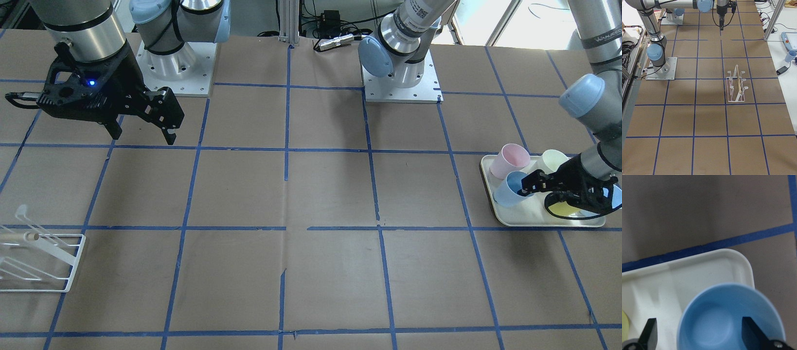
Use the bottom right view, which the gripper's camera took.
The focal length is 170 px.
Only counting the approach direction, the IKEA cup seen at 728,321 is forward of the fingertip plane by 32 mm.
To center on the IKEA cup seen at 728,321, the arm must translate right.
